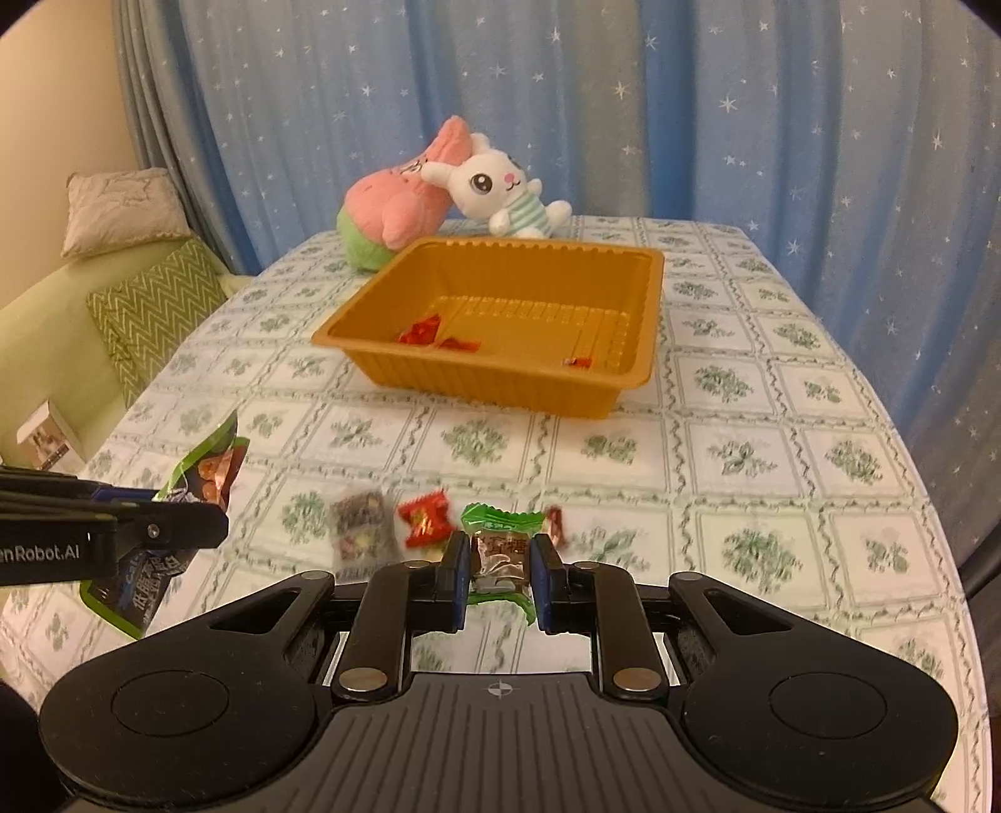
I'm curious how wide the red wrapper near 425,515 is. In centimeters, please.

Approximately 2.5 cm.

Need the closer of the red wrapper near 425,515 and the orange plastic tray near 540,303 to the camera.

Pretty sure it's the red wrapper.

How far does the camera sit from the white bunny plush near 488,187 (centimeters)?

I'd estimate 53.3 cm.

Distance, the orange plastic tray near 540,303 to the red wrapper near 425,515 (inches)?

roughly 11.2 in

